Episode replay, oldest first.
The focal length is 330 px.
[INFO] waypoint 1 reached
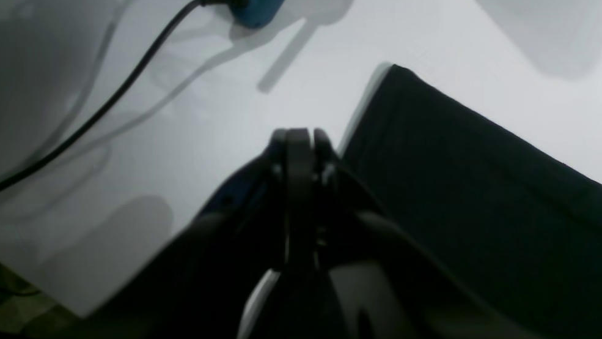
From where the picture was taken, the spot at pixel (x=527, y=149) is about 308 millimetres away.
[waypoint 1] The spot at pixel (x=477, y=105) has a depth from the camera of 310 millimetres.
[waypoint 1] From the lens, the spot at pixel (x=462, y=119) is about 304 millimetres away.
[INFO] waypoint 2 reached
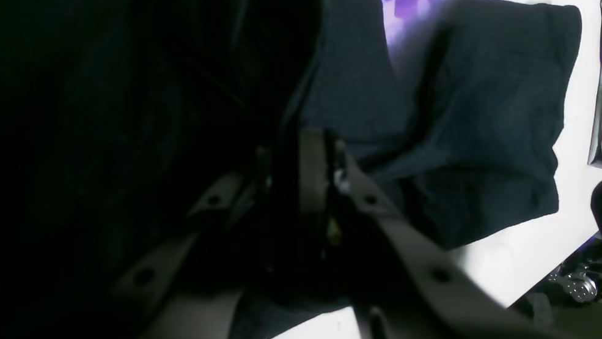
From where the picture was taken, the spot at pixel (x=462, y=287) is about 62 millimetres away.
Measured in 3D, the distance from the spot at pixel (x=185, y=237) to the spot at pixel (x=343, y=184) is 44 millimetres.
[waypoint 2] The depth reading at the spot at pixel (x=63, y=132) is 104 millimetres.
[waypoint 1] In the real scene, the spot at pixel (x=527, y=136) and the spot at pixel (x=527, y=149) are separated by 12 millimetres, point to point.
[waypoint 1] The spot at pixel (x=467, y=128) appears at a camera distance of 304 millimetres.
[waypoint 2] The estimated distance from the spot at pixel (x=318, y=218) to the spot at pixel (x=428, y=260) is 36 millimetres.
